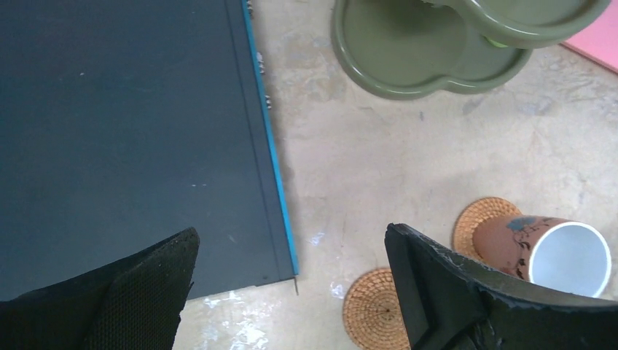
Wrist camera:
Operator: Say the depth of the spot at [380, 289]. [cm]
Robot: Somewhere near 37.2 cm.
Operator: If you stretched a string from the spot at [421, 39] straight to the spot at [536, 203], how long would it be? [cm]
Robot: I get 25.1 cm.
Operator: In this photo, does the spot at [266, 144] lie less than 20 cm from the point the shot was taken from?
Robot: No.
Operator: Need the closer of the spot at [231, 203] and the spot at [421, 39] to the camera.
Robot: The spot at [231, 203] sits closer.
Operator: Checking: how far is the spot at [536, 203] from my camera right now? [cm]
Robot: I'd say 39.3 cm.
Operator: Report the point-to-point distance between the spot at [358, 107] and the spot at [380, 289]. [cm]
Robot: Looks like 21.7 cm.
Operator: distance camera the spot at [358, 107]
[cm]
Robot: The spot at [358, 107] sits about 37.2 cm away.
